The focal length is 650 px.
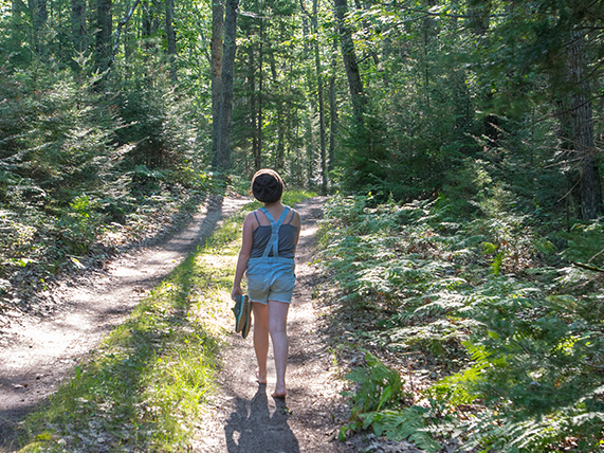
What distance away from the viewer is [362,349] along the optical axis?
7.68m

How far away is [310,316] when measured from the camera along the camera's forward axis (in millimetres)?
9726

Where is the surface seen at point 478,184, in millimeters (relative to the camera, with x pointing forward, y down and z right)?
(12905, -775, 3366)

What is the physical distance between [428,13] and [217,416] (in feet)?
30.9

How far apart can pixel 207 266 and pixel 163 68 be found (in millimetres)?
13254

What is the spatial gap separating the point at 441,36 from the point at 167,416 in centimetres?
1299

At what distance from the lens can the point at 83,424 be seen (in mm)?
5324

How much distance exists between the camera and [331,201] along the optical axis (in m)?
20.0

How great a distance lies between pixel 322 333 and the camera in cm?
875

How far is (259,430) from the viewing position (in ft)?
19.1

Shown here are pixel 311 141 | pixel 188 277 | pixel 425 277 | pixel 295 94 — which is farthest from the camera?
pixel 311 141

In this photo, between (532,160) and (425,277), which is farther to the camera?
(532,160)

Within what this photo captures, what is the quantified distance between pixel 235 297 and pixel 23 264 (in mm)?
5133

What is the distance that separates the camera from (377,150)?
1823 cm

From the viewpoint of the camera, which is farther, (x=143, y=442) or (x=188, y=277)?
(x=188, y=277)

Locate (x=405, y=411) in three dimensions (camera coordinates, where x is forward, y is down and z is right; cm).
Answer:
(515, 147, 82)

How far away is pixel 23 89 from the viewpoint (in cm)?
1319

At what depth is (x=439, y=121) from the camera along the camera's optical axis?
15710mm

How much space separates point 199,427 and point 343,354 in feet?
7.92

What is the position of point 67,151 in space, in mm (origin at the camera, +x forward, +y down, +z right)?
(14109, -1622, -5162)

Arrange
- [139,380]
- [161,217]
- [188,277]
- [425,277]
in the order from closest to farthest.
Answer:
[139,380] → [425,277] → [188,277] → [161,217]

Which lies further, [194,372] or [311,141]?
[311,141]

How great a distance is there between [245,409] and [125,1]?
4320cm
